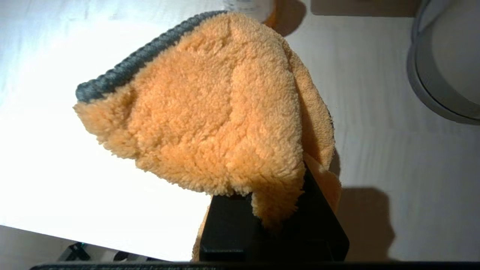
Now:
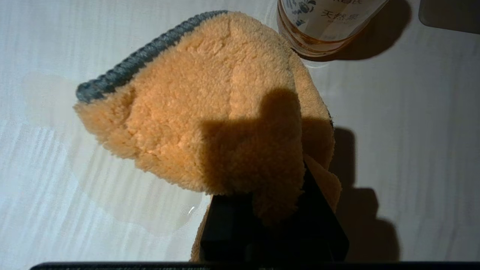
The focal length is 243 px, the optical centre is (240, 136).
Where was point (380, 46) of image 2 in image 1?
[295, 30]
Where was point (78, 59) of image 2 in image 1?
[121, 59]
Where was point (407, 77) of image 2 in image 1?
[313, 45]
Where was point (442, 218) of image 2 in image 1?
[344, 125]
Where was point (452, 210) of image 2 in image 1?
[349, 120]
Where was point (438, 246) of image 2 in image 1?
[343, 143]
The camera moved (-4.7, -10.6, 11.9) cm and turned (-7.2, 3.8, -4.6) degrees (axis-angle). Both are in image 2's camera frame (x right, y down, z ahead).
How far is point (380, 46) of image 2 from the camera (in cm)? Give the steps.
In image 1: (295, 30)
Lens distortion: small
With the camera's turn undone = (295, 30) rotated by (7.2, -3.8, 4.6) degrees = (291, -2)
Shift in x = 291 − 380 = -89 px
Pixels from centre = 291 − 240 = 51 px
Depth = (focal length × move right − pixels from centre × move ahead) ÷ shift = (243 × (-4.7) − 51 × 11.9) ÷ (-89) = (-1142.1 − 606.9) ÷ (-89) = -1749 ÷ (-89) = 19.7 cm
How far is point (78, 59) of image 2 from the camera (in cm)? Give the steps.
In image 1: (121, 59)
Lens distortion: small
With the camera's turn undone = (121, 59) rotated by (7.2, -3.8, 4.6) degrees = (102, 9)
Shift in y = 9 − 59 = -50 px
Pixels from centre = 9 − 136 = -127 px
Depth = (focal length × move down − pixels from centre × move ahead) ÷ shift = (243 × (-10.6) − (-127) × 11.9) ÷ (-50) = (-2575.8 − (-1511.3)) ÷ (-50) = -1064.5 ÷ (-50) = 21.3 cm
